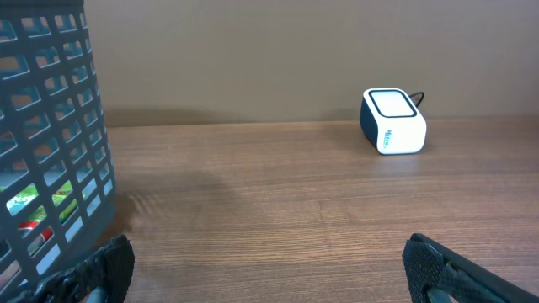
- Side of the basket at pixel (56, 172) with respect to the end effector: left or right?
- I'd say left.
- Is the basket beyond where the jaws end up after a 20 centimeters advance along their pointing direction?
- No
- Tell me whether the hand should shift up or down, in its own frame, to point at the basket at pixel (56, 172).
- You'd move down.
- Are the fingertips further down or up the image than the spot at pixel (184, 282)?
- In the image, the fingertips appear further up.
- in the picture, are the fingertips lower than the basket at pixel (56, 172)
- Yes.
